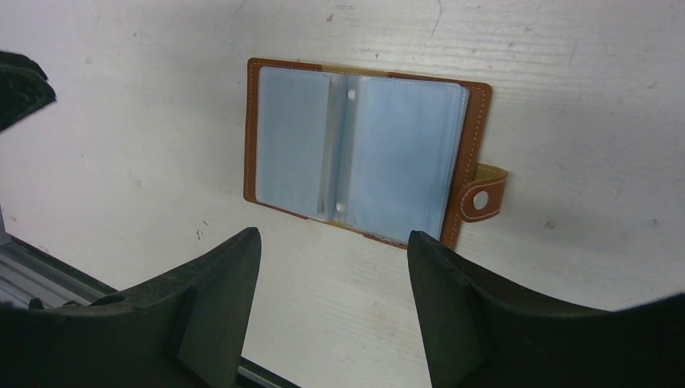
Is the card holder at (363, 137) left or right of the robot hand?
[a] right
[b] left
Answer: [a] right
